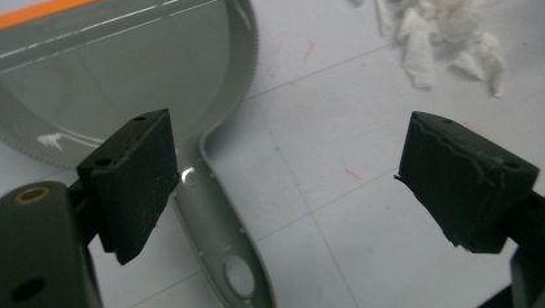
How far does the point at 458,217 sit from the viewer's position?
0.08m

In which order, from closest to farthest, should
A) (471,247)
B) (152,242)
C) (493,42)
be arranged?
(471,247)
(152,242)
(493,42)

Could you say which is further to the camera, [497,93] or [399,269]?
[497,93]

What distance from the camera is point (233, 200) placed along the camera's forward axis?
0.18 m

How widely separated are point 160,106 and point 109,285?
0.374ft

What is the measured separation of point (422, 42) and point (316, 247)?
0.606 ft

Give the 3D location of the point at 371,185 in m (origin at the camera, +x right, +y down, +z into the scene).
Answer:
(0.071, 0.023, 0.202)

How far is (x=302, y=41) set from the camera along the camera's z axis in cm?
22.3

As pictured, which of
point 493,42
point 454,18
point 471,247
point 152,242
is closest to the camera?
point 471,247

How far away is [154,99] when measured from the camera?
0.633ft

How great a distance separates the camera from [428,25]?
0.750ft

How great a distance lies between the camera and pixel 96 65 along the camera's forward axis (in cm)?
19.2

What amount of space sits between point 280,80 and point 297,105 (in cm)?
2.3

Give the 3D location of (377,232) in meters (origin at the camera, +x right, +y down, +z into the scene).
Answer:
(0.072, 0.054, 0.195)

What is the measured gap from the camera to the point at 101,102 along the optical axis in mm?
187

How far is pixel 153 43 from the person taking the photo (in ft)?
0.67

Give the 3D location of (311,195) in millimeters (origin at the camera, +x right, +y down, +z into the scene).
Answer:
(27, 28, 194)

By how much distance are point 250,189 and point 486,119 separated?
20.2cm

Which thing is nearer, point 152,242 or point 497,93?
point 152,242

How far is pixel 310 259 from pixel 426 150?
122 millimetres

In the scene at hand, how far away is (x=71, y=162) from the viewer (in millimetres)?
175

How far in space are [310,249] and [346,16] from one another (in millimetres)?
189

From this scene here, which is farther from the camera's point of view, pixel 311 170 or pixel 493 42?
pixel 493 42
